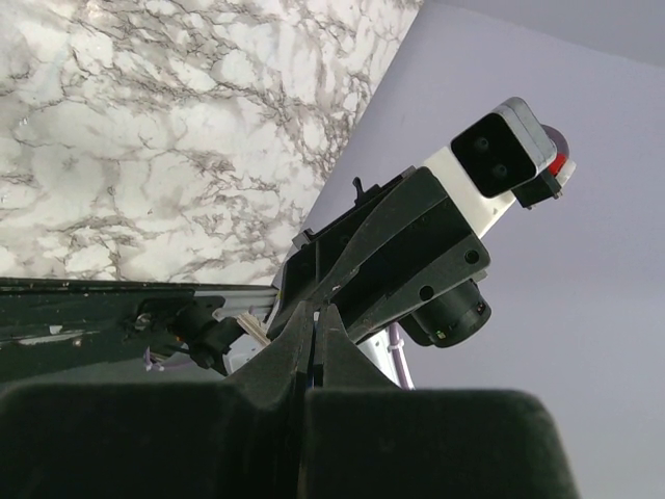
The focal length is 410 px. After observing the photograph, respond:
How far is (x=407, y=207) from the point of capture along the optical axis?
0.718ft

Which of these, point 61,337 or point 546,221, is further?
point 546,221

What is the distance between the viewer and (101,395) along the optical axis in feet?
0.108

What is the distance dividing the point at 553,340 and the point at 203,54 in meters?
0.753

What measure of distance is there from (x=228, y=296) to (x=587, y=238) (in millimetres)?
700

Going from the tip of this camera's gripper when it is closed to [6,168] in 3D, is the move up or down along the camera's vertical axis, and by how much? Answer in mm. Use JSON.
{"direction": "up", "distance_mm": 100}

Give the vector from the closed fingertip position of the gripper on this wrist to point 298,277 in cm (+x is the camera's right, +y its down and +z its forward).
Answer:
(-1.5, -0.6, 8.7)

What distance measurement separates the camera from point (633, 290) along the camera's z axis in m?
0.721

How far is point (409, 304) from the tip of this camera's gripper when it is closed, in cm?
7.8

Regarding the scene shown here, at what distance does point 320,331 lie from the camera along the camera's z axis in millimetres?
107

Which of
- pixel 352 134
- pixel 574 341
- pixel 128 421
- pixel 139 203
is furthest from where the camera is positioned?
pixel 352 134

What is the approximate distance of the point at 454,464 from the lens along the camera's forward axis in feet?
0.097

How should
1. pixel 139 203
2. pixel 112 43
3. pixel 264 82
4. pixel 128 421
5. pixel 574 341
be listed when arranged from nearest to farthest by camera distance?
1. pixel 128 421
2. pixel 112 43
3. pixel 139 203
4. pixel 264 82
5. pixel 574 341

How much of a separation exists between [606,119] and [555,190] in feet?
2.296

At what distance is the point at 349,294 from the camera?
234 millimetres

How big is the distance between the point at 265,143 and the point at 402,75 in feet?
1.362

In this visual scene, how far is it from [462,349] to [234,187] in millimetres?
545

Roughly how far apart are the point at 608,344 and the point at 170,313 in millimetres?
776

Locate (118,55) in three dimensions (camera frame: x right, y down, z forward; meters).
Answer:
(-0.222, -0.204, 0.413)

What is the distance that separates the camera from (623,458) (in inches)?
28.01

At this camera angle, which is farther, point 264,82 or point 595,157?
point 595,157

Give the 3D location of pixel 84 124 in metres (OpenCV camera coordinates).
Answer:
(-0.261, -0.136, 0.420)

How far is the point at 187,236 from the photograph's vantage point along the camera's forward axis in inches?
25.01

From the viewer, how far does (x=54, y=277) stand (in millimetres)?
480

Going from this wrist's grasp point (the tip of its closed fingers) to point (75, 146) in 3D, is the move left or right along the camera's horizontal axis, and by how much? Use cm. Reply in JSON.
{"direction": "left", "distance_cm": 26.7}

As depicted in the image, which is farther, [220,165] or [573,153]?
[573,153]

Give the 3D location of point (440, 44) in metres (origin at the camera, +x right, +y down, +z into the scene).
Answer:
(0.229, -0.459, 0.882)
